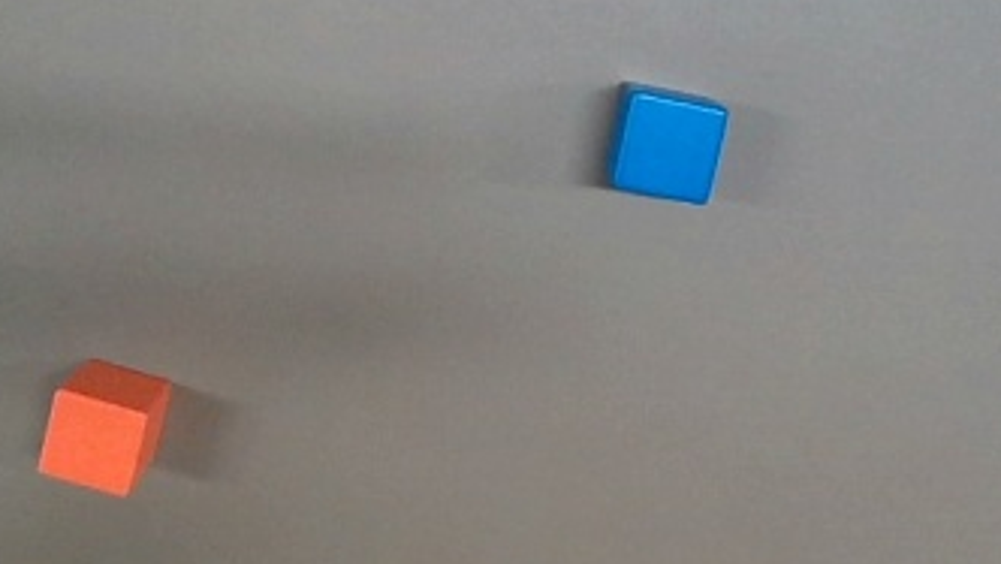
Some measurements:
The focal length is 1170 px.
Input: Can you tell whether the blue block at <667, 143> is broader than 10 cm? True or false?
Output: false
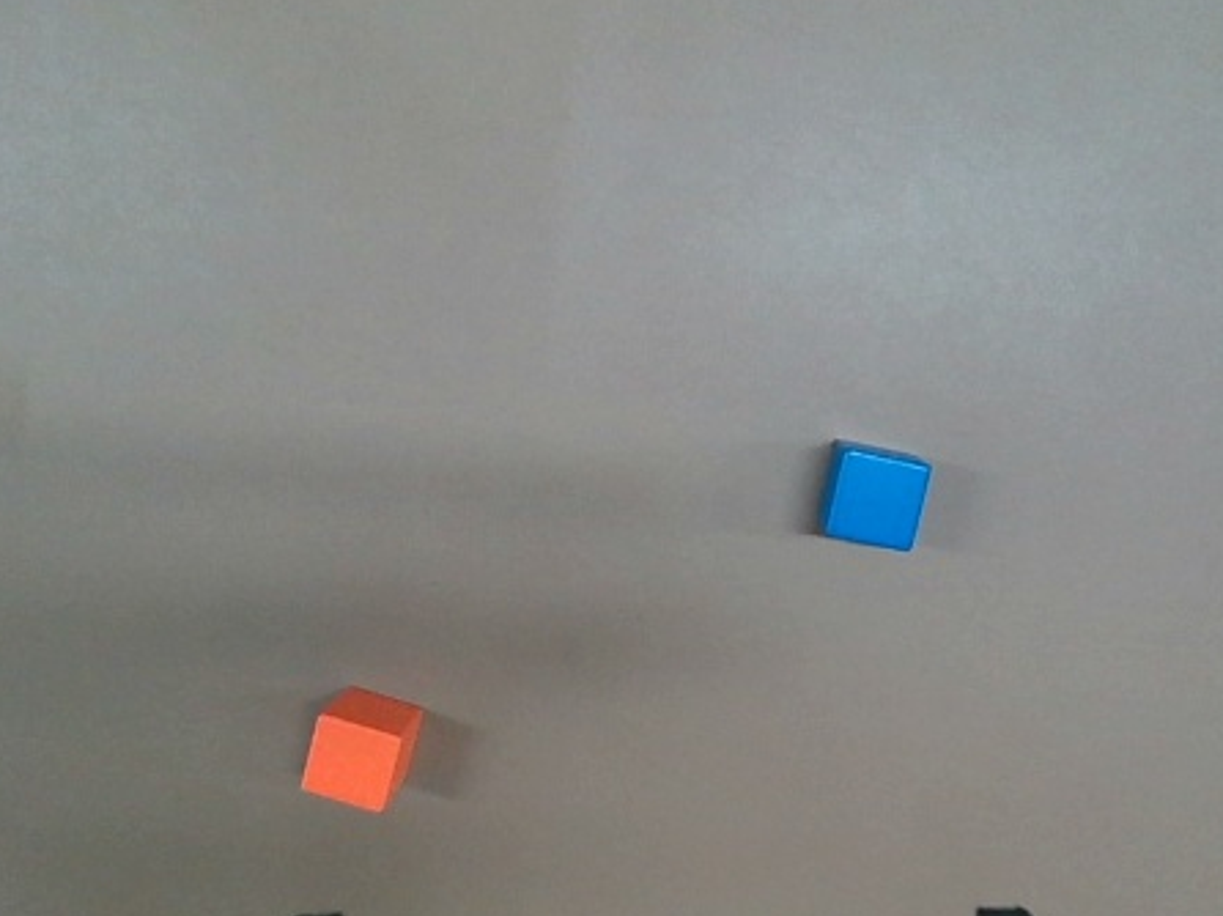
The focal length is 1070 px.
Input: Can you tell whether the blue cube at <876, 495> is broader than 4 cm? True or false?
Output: true
